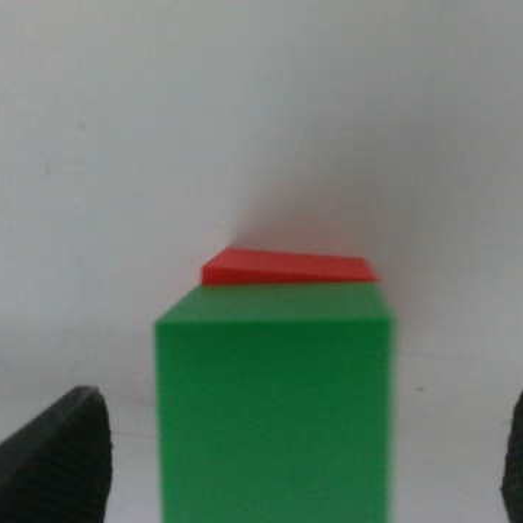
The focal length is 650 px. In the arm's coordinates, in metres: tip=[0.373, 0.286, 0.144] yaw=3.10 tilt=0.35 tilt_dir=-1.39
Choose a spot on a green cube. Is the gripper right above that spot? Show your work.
Green cube: pixel (273, 350)
Going straight down, the gripper lands at: (305, 420)
Offset right in the picture ~ -0.007 m
Offset up in the picture ~ 0.015 m
Picture right, in the arm's axes = (cos(yaw), sin(yaw)) = (cos(3.10), sin(3.10)) = (-0.999, 0.042)
Picture up, in the arm's axes = (-sin(yaw), cos(yaw)) = (-0.042, -0.999)
Move = offset right * picture right + offset up * picture up = -0.007 * (-0.999, 0.042) + 0.015 * (-0.042, -0.999) = (0.006, -0.015) m
Goal = tip + move = (0.373, 0.286) + (0.006, -0.015) = (0.379, 0.271) m
Length of the move = sqrt(0.006**2 + (-0.015)**2) = 0.016 m
Lined up (within 0.02 m)? 0.016 < 0.02, so yes
